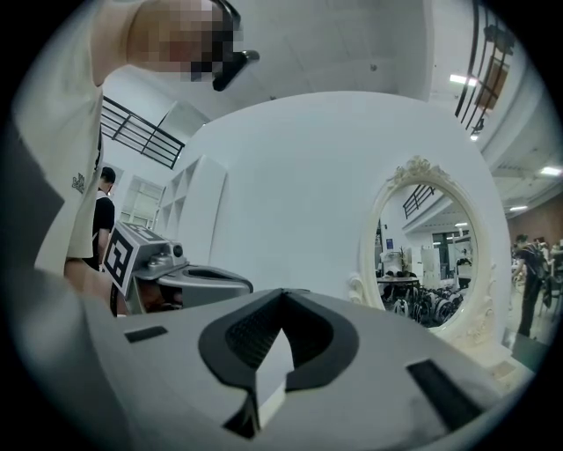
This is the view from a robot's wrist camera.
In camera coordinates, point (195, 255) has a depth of 798 millimeters.
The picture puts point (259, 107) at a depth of 1197 millimeters.
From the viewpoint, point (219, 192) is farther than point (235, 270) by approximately 256 millimeters.
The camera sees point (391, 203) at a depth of 430 millimeters.
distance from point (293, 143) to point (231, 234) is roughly 714 millimeters
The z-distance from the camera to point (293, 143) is 782 millimeters.
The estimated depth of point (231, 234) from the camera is 829 millimeters.
